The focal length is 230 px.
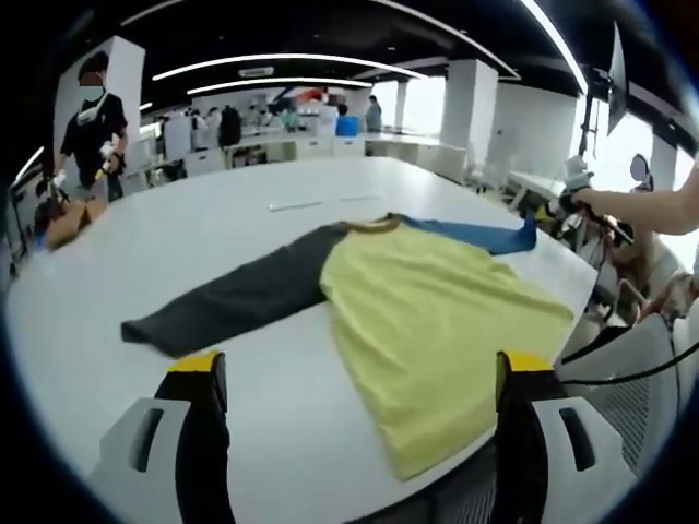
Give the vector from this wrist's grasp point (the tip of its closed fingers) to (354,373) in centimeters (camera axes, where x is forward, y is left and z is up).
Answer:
(8.0, 0.2, -6.2)

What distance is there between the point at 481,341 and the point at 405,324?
0.10 metres

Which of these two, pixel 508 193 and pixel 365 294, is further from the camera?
pixel 508 193

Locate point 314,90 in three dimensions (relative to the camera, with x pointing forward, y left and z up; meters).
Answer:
(5.247, 1.289, 4.745)

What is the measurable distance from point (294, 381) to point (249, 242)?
0.912ft

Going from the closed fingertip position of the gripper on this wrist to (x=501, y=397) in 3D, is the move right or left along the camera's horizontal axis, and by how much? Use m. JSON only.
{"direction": "right", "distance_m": 0.063}

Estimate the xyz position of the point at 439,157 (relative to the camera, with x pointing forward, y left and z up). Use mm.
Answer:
(3010, -1163, 1446)

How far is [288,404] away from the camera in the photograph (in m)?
0.17

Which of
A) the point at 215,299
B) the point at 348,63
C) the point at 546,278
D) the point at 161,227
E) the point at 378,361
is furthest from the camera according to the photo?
the point at 348,63

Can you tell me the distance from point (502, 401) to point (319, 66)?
6.95m

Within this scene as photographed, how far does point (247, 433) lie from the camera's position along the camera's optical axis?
0.14m

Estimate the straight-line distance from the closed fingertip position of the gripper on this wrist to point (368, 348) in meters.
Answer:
0.11

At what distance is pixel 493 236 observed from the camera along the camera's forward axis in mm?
485

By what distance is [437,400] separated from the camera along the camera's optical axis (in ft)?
0.59

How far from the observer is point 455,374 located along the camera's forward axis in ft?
0.66

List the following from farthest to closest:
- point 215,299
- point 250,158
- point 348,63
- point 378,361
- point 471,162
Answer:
point 348,63, point 250,158, point 471,162, point 215,299, point 378,361

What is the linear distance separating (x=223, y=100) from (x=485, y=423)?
7.35 m

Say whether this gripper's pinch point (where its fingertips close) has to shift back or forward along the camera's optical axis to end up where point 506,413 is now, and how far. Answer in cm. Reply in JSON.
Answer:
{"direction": "back", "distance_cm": 6.4}

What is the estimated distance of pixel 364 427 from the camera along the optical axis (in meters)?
0.16

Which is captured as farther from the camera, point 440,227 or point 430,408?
point 440,227

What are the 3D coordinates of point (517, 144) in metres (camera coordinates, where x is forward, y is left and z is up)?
(3.584, -3.283, 2.348)

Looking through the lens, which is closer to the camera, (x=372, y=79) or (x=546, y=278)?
(x=546, y=278)

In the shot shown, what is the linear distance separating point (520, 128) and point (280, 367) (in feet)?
17.83

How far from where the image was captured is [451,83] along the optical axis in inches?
132.23

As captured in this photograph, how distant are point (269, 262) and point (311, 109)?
6.23m

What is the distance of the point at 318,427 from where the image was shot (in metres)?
0.15

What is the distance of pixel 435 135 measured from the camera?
4716 millimetres
